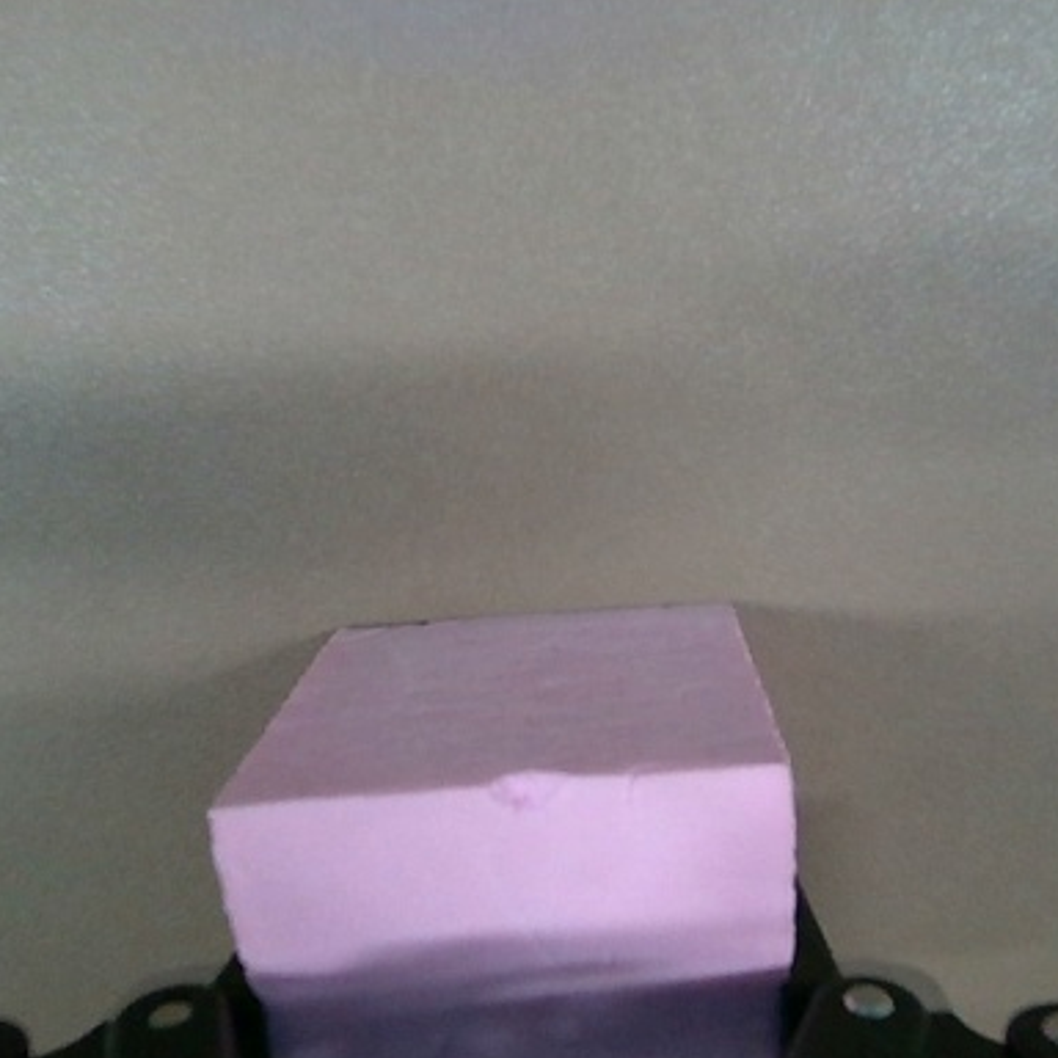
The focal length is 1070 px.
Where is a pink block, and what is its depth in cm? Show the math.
Pixel: (505, 836)
Opposite edges: (226, 908), (793, 876)
Apparent size = sqrt((793 - 226)^2 + (908 - 876)^2) = 568 px
True size ≈ 6.2 cm
Distance from the camera = focal length * true size / apparent size = 1070 * 6.2 / 568 = 11.7 cm
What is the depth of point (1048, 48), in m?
0.152
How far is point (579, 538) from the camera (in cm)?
16.6
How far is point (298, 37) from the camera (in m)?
0.151
